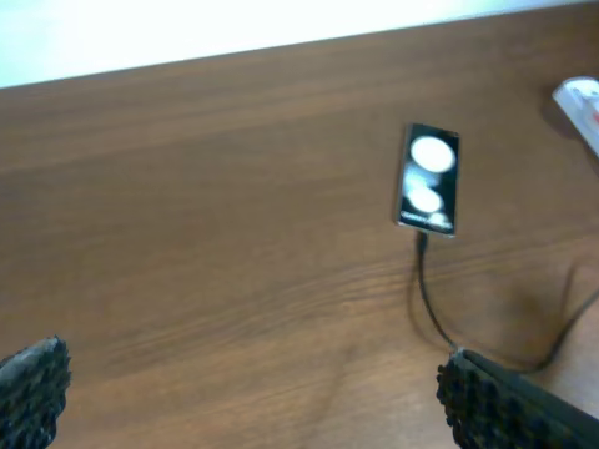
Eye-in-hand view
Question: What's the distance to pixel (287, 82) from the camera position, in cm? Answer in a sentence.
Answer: In camera coordinates, pixel (287, 82) has a depth of 60.1 cm.

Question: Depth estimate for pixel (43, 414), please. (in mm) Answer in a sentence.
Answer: In camera coordinates, pixel (43, 414) has a depth of 80 mm.

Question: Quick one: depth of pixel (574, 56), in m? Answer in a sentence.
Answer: Relative to the camera, pixel (574, 56) sits at a depth of 0.706 m.

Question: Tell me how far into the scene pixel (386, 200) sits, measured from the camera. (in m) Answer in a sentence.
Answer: Measured from the camera, pixel (386, 200) is 0.526 m away.

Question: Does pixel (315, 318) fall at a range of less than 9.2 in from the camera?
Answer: no

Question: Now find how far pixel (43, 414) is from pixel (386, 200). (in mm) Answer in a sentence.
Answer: The direct distance between pixel (386, 200) and pixel (43, 414) works out to 480 mm.

